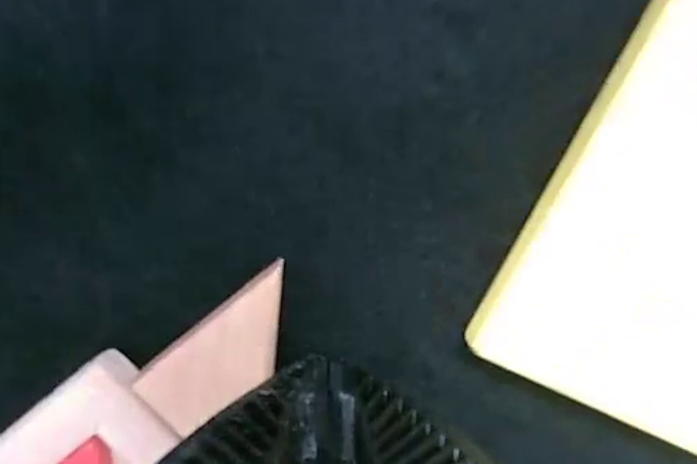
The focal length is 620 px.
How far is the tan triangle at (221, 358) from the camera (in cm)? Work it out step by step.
True size ≈ 3.3 cm
Edges: (156, 411), (279, 313)
Size in pixels = √((279 - 156)² + (411 - 313)²) = 157 px
Distance from the camera = focal length · true size / size in pixels = 620 · 3.3 / 157 = 13.0 cm
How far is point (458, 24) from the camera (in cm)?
11.7
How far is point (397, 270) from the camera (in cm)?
13.0
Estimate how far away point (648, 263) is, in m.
0.131
